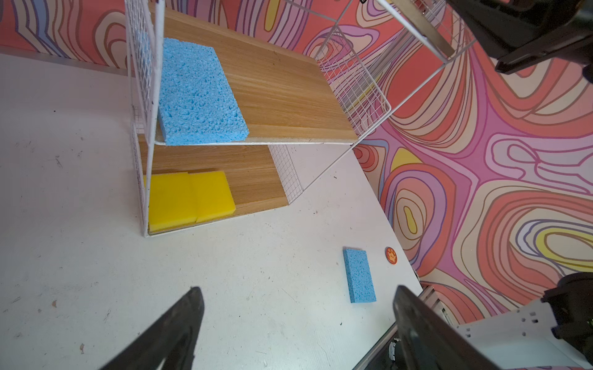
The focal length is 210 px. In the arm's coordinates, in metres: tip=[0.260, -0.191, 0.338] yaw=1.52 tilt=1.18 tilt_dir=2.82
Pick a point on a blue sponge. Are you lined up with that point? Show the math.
Blue sponge: at (200, 116)
Spot straight below the gripper: (180, 332)
Gap right in the image ~ -0.067 m, ignoring height (the point only appears right of the landing spot because of the viewpoint)
Gap up in the image ~ 0.148 m
Image right, in the arm's axes = (cos(yaw), sin(yaw)) = (cos(1.52), sin(1.52)) = (0.051, 0.999)
Image up, in the arm's axes = (-sin(yaw), cos(yaw)) = (-0.999, 0.051)
Move = gap right * image right + gap up * image up = -0.067 * (0.051, 0.999) + 0.148 * (-0.999, 0.051) = (-0.151, -0.059) m
Goal = tip + move = (0.260, -0.191) + (-0.151, -0.059) = (0.109, -0.250) m
Distance to move = sqrt((-0.151)**2 + (-0.059)**2) = 0.162 m
Lined up (within 0.02 m)? 0.162 >= 0.02, so no
